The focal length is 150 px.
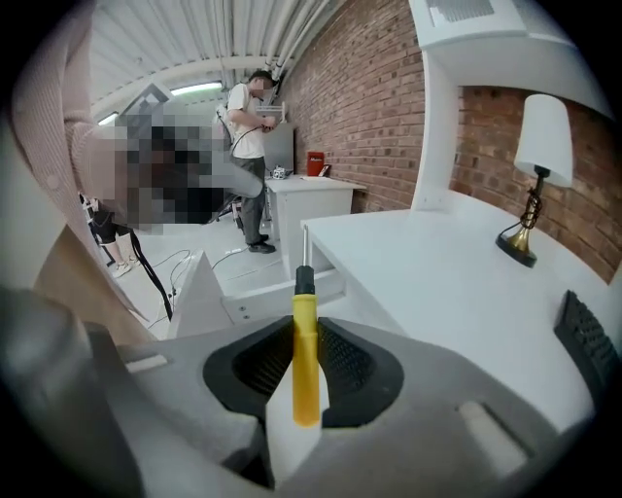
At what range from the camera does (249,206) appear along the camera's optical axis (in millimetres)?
1309

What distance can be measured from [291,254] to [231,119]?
45.35 inches

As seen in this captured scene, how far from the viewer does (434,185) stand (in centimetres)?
37.7

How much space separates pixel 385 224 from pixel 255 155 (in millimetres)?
1236

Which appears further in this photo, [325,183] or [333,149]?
[333,149]

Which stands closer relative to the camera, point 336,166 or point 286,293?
point 286,293

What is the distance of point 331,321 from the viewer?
0.098 metres

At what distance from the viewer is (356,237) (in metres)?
0.228

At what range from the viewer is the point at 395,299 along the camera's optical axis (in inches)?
4.74

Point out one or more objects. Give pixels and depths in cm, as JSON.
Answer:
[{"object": "screwdriver", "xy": [304, 360], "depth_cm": 9.7}]

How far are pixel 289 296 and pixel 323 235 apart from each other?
161 millimetres

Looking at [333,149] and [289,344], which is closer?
[289,344]

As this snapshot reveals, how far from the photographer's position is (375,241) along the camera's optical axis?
8.57 inches

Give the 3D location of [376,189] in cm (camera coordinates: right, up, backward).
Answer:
(45.2, 37.9, -86.8)

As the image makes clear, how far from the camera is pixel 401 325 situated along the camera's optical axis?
0.097 m

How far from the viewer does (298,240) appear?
94.4cm

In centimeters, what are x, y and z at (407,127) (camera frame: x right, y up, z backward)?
(51.6, 61.3, -54.1)

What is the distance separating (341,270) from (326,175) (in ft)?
4.706
